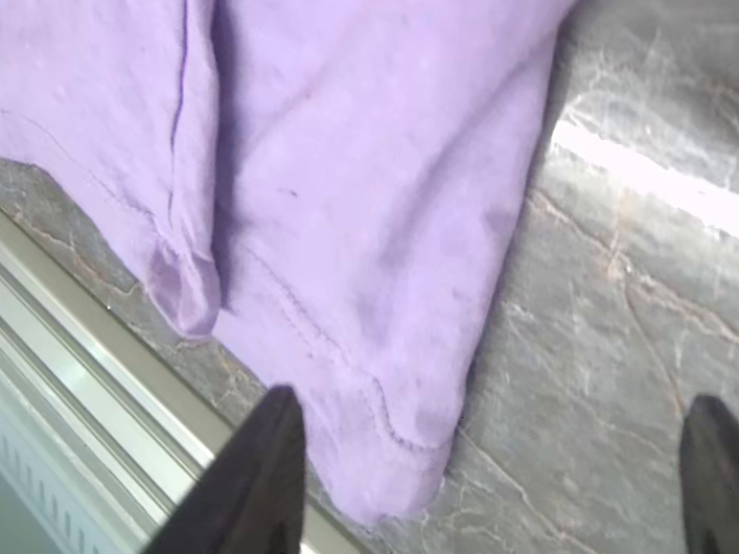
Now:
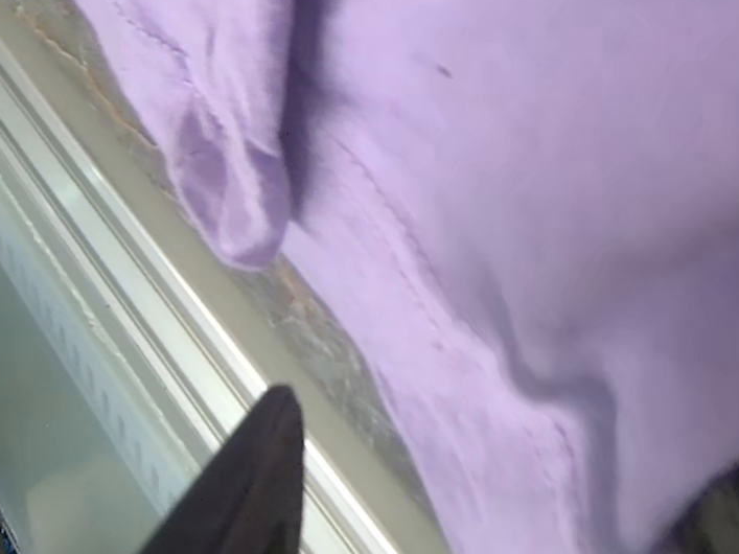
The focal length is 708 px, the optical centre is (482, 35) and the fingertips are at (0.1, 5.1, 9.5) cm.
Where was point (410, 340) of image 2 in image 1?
[294, 358]
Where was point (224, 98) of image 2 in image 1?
[178, 233]
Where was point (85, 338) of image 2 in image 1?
[64, 481]
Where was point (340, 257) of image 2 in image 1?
[251, 321]
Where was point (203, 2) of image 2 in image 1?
[165, 179]
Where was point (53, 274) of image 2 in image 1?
[38, 432]
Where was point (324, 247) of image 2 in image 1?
[241, 318]
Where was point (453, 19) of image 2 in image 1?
[294, 165]
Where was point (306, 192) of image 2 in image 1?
[229, 286]
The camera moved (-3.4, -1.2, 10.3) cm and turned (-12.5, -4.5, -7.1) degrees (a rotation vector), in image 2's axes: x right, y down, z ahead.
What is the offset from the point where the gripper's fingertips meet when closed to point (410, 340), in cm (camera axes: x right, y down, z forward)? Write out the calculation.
Match in image 1: (294, 358)
Lens distortion: small
With the camera's turn undone = (294, 358) rotated by (12.5, 4.5, 7.1) degrees = (337, 162)
Parallax in y = 162 - 340 = -178 px
Pixels from centre = 162 - 35 = 127 px
Depth = (focal length · move down - pixels from centre · move ahead) / parallax = (708 · (-1.2) - 127 · 10.3) / (-178) = (-849.6 - 1308.1) / (-178) = -2157.7 / (-178) = 12.1 cm
Right of the camera ≈ -1.3 cm
Down from the camera ≈ 4.9 cm
Offset = (right, down, depth) - fingertips = (-1.3, 4.9, 12.1) - (0.1, 5.1, 9.5) = (-1.4, -0.2, 2.6) cm
Between the fingers? no
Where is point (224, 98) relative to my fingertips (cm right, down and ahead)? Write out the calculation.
Match in image 1: (178, 233)
Lens distortion: small, but non-square pixels can throw off triangulation
Depth ≈ 11.4 cm
Right of the camera = (x - centre x) · depth / focal length = (224 - 482) · 11.4 / 708 = -4.2 cm
Down from the camera = (y - centre y) · depth / focal length = (98 - 35) · 11.4 / 708 = 1.0 cm
Offset = (right, down, depth) - fingertips = (-4.2, 1.0, 11.4) - (0.1, 5.1, 9.5) = (-4.3, -4.1, 1.9) cm
Between the fingers? no
